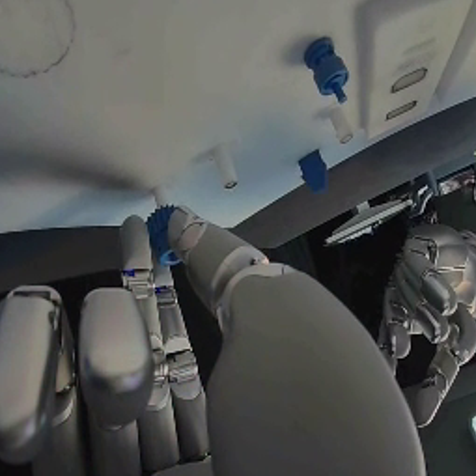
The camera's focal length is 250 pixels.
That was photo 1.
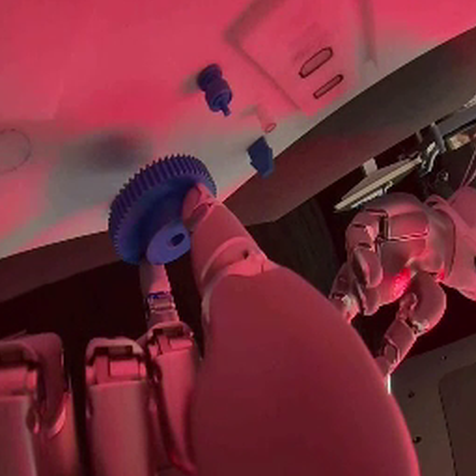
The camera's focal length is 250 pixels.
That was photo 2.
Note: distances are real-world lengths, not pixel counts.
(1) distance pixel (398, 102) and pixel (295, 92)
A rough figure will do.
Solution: Around 0.23 m, point to point.
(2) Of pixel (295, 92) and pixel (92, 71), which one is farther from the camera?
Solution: Pixel (295, 92) is further away.
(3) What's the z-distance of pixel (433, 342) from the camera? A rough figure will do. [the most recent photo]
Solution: That's 2.26 m.
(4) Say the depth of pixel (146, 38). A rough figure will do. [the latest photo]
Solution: 0.09 m, roughly.
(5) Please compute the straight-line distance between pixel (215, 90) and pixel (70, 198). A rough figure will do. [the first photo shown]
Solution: Somewhere around 0.08 m.
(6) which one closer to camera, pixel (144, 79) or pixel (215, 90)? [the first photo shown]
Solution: Pixel (144, 79) is nearer the lens.
